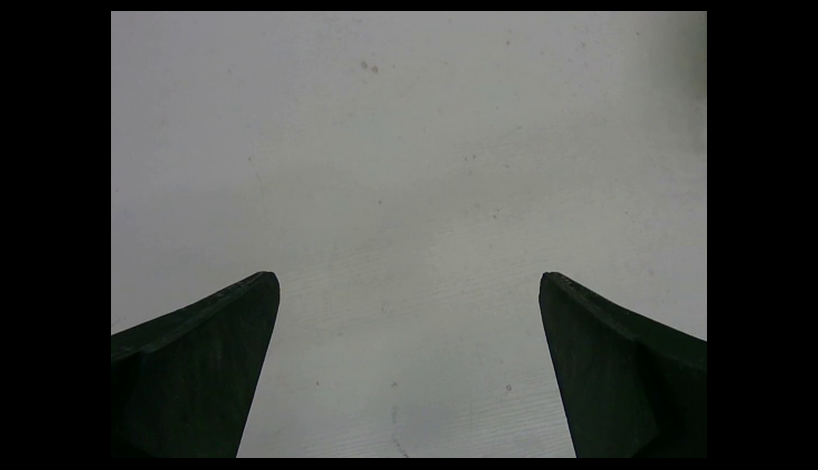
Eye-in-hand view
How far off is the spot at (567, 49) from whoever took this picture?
42.3 cm
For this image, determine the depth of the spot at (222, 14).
43.1 cm
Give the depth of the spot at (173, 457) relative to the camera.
9.1 cm
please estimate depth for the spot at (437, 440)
34.1 cm
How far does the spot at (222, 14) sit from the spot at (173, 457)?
45.0 cm
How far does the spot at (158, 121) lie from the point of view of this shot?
40.5 cm
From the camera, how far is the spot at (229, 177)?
39.2 cm
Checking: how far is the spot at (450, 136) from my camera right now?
40.1 cm
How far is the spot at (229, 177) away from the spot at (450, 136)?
20.2 cm
